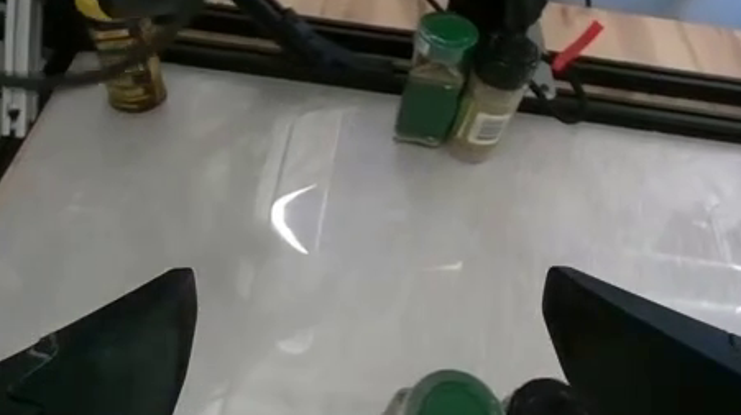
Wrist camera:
### A hand sweeping in sideways from the left side of the frame would come level with which one first, the green-lidded jar at (446, 35) or the yellow-lidded spice jar at (135, 87)?
A) the yellow-lidded spice jar
B) the green-lidded jar
A) the yellow-lidded spice jar

### Would it be false to say the green-lidded jar at (446, 35) is to the right of the yellow-lidded spice jar at (135, 87) from the camera's view?
A) yes
B) no
B) no

